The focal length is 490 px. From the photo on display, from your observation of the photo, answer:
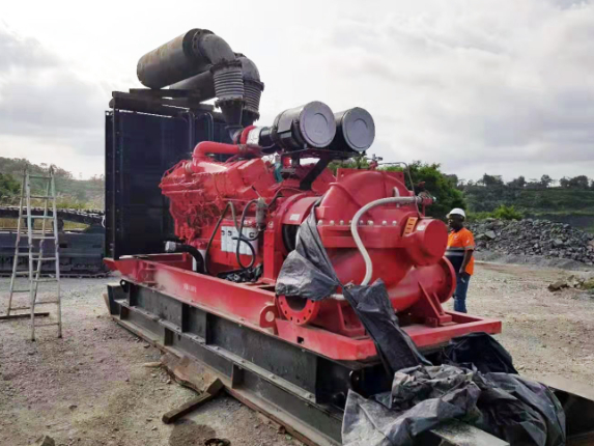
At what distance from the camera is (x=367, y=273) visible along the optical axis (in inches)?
124

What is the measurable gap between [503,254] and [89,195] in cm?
3969

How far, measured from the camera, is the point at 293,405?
3.56m

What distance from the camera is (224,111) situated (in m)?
6.33

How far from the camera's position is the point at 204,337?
468 centimetres

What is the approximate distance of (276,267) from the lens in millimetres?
4198

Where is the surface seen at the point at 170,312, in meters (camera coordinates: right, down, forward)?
(-1.43, 1.01, 5.50)

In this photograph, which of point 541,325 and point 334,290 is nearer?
point 334,290

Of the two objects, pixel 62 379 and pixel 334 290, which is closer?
pixel 334 290

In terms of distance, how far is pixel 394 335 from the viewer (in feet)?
9.82

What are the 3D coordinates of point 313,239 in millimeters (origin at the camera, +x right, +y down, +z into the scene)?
(110, 107, 3272)

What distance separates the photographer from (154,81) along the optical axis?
7.40 metres

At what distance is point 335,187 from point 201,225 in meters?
2.65

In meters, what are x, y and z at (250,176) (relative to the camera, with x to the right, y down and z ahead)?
(-0.45, -0.44, 4.71)

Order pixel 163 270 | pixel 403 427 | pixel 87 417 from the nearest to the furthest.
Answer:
pixel 403 427
pixel 87 417
pixel 163 270

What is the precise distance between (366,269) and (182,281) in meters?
2.54

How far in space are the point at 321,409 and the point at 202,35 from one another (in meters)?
5.13

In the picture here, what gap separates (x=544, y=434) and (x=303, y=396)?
1474 millimetres

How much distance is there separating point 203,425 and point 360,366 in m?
1.43

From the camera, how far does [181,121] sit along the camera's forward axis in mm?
7428

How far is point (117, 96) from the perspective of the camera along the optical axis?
688 cm

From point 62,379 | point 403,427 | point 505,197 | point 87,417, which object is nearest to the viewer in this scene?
point 403,427
